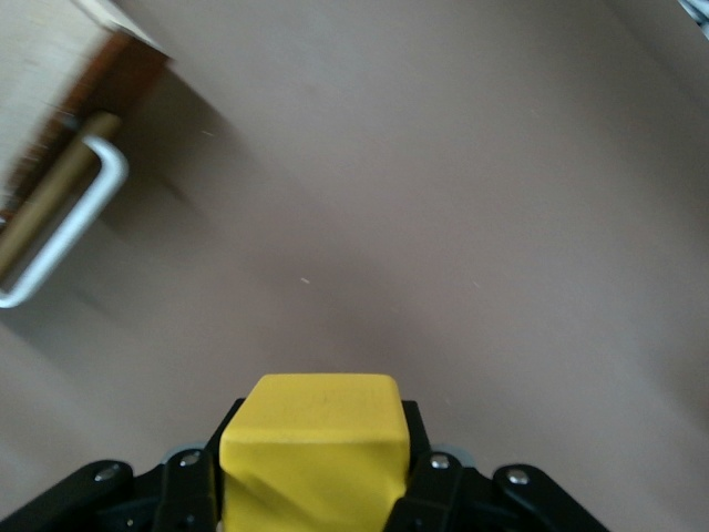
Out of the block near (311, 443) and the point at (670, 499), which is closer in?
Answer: The block near (311, 443).
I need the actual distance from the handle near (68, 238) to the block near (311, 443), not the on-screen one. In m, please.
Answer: About 0.367 meters.
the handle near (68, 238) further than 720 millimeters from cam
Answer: No.
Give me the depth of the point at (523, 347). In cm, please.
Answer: About 49.5 centimeters.
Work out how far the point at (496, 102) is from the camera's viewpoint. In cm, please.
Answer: About 44.7 centimeters.
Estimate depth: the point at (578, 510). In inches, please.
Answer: About 3.7 inches.
